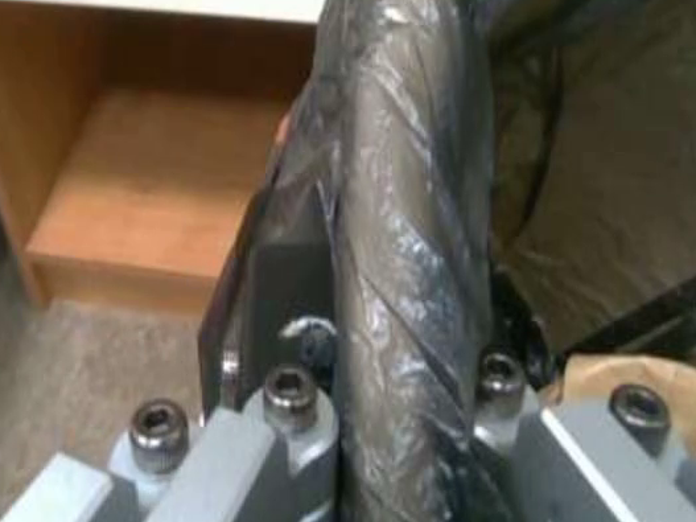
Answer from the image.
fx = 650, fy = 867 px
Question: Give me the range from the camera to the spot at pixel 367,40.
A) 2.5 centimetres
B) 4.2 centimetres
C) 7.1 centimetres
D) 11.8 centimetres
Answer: D

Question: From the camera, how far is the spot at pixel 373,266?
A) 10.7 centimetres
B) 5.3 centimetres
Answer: A

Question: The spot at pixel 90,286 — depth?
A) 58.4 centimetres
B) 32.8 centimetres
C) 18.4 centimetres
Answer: A

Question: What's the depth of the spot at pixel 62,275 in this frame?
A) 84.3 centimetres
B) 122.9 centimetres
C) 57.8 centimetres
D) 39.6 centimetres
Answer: C

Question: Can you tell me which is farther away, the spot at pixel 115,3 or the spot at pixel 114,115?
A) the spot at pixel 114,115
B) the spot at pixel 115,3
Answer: A

